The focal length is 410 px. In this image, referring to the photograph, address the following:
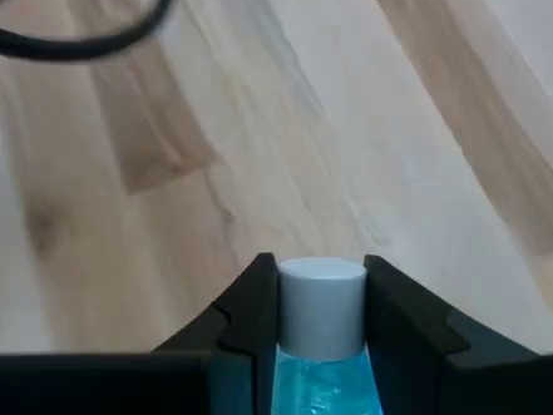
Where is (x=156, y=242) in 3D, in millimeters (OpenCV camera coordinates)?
(-47, 14, 161)

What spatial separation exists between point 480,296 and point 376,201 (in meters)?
0.051

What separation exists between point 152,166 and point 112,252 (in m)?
0.038

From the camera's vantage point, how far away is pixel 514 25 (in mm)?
172

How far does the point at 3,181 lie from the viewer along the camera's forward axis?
173 mm

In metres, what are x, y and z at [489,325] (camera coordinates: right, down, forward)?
(0.076, 0.042, 0.144)

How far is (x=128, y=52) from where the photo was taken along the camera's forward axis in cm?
18.4

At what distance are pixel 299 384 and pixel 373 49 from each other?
0.140 metres

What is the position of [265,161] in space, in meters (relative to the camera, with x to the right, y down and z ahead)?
(-0.005, -0.019, 0.166)

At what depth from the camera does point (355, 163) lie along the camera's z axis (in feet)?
0.534

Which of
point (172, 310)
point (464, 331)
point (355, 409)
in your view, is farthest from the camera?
point (172, 310)

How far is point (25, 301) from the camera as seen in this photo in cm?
16.0

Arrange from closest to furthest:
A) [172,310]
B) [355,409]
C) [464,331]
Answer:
[464,331] → [355,409] → [172,310]

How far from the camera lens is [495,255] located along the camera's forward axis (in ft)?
0.492

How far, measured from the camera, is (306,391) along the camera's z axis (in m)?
0.098

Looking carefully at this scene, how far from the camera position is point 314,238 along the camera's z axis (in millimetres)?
157

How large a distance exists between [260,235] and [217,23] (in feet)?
0.329

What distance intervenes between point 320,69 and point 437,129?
2.17 inches

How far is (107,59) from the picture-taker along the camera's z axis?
18.4cm

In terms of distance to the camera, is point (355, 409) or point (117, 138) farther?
point (117, 138)

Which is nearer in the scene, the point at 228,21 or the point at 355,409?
the point at 355,409

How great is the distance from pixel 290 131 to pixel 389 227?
5.6cm

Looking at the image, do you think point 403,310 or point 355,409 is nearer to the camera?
point 403,310
